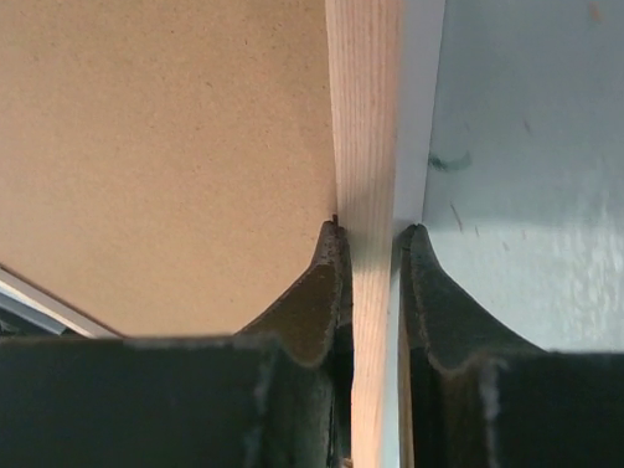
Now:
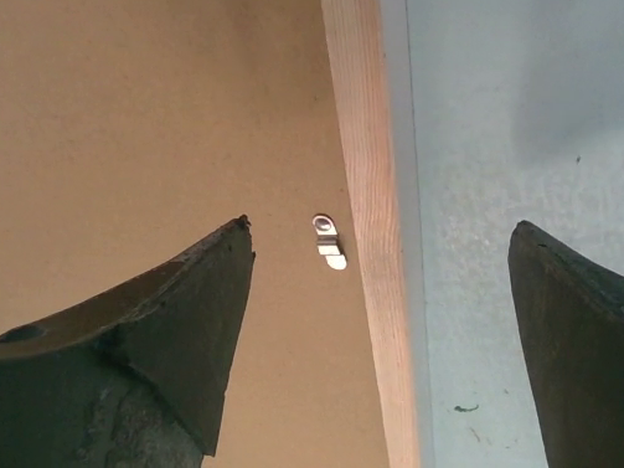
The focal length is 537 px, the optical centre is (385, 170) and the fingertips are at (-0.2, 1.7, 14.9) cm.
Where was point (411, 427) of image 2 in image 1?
[374, 182]
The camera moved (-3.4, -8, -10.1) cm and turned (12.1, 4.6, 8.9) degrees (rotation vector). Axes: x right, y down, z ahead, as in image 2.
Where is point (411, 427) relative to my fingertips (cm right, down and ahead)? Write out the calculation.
Match in image 1: (374, 182)
Lens distortion: small
With the camera's turn undone = (374, 182) rotated by (-12.1, -4.6, -8.9) degrees = (341, 303)
Parallax in y = 303 - 427 = -124 px
Pixels from centre = 303 - 170 = 133 px
Depth = (focal length · move down - pixels from centre · move ahead) / parallax = (537 · (-8) - 133 · (-10.1)) / (-124) = (-4296 - (-1343.3)) / (-124) = -2952.7 / (-124) = 23.8 cm
Right of the camera = (x - centre x) · depth / focal length = (411 - 385) · 23.8 / 537 = 1.2 cm
Down from the camera = (y - centre y) · depth / focal length = (427 - 170) · 23.8 / 537 = 11.4 cm
Offset = (right, down, depth) - fingertips = (1.2, 11.4, 23.8) - (-0.2, 1.7, 14.9) = (1.4, 9.7, 8.9) cm
Between the fingers? no
